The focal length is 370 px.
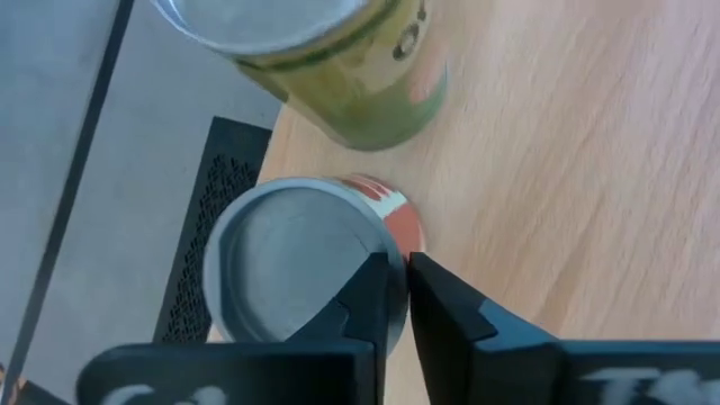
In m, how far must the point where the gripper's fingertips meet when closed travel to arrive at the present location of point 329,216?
0.026

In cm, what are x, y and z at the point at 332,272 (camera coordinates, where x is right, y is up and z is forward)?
(-1.0, -2.1, 11.4)

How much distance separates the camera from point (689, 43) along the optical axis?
12.9 centimetres

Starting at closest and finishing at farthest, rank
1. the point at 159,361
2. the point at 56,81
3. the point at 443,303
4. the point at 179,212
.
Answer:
1. the point at 159,361
2. the point at 443,303
3. the point at 179,212
4. the point at 56,81

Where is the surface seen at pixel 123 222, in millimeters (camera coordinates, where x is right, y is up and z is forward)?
(-876, -58, 1318)

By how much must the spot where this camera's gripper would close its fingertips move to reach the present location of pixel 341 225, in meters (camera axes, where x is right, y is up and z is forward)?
(-0.017, 0.013, 0.001)

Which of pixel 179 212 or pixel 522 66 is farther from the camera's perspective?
pixel 179 212

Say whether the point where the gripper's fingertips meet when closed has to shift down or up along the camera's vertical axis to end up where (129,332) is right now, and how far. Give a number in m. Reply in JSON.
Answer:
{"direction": "down", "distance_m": 0.438}

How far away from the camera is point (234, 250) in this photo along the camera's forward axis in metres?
0.117

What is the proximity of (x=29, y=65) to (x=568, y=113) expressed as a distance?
2.028m

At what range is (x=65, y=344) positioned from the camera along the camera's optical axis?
1377 millimetres

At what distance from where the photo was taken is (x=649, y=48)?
0.434 ft

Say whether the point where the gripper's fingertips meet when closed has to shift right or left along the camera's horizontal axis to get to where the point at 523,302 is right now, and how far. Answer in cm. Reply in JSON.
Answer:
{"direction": "right", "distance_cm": 5.2}

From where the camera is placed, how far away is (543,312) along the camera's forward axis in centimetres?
13.8

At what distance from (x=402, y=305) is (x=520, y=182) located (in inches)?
2.93

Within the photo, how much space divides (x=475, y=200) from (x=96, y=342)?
1667mm

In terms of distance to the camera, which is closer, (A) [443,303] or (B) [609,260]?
(A) [443,303]

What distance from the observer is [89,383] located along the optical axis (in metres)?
0.037

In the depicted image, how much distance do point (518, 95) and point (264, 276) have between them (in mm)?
117

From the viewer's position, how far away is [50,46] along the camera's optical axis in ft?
4.750

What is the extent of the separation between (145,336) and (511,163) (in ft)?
4.929

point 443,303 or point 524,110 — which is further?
point 524,110

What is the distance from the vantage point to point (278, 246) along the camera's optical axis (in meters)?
0.115

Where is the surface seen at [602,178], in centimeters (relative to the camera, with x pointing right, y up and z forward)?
(8.9, 1.0, 13.5)

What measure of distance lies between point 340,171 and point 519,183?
73 mm

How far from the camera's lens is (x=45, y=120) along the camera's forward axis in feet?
4.702

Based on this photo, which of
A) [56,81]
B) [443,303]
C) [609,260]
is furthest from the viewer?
[56,81]
